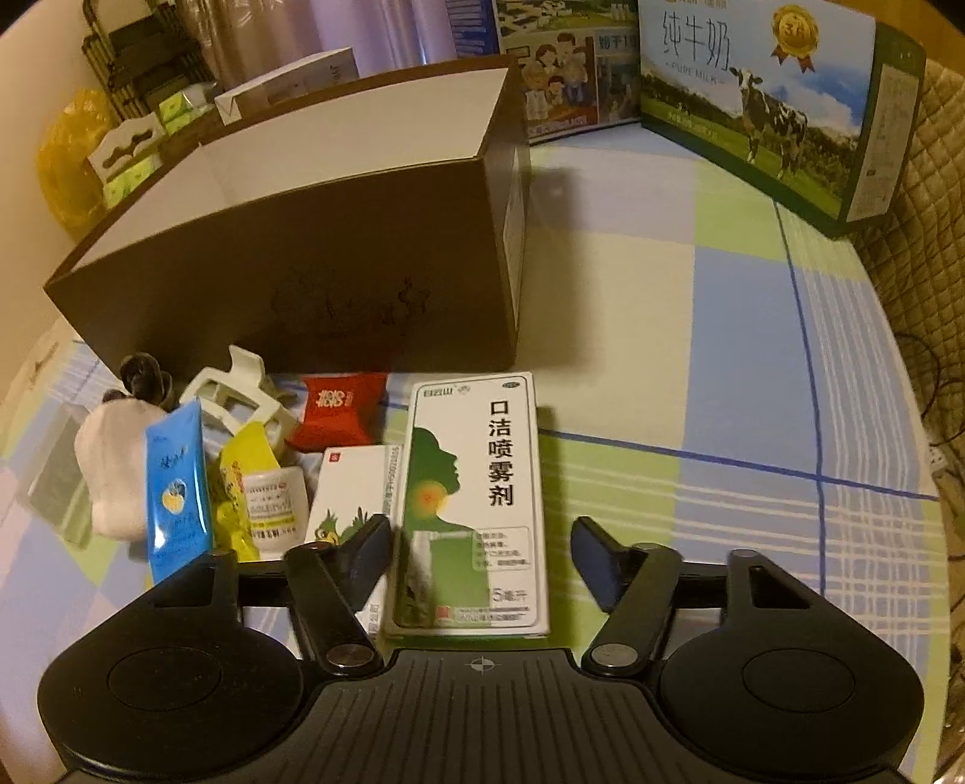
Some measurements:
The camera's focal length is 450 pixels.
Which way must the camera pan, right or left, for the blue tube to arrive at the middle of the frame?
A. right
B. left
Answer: B
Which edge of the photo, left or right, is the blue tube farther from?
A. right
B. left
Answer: A
